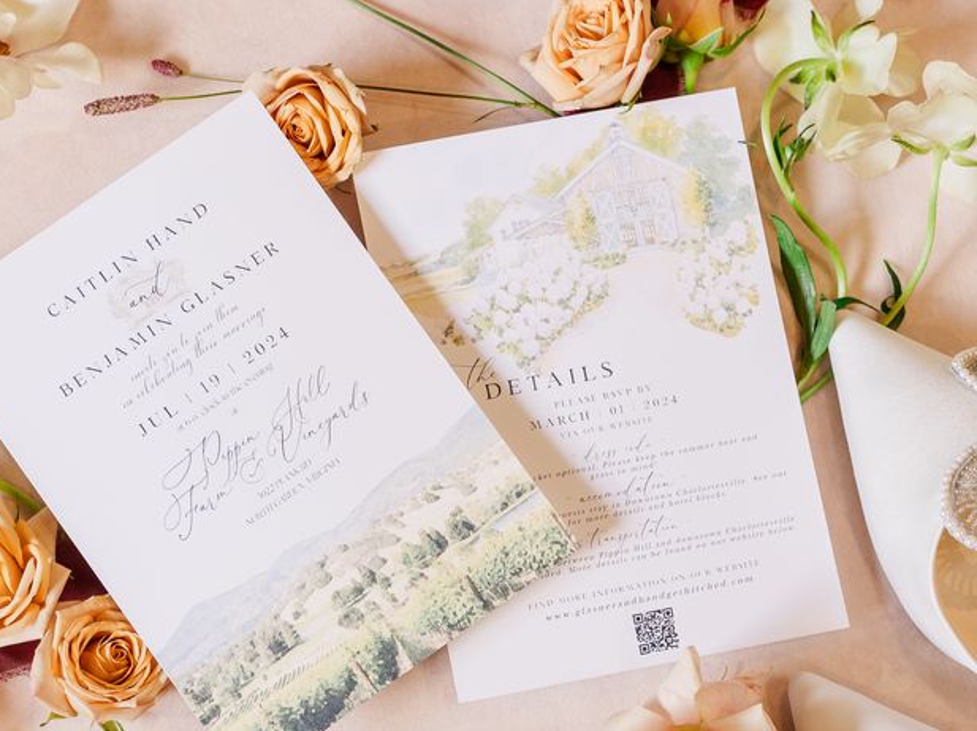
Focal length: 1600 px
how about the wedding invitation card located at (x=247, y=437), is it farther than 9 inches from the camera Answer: yes
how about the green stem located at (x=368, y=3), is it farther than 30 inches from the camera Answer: no
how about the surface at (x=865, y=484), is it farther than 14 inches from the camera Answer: yes
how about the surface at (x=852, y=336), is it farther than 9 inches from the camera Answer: yes
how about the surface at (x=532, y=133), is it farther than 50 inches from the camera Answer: no
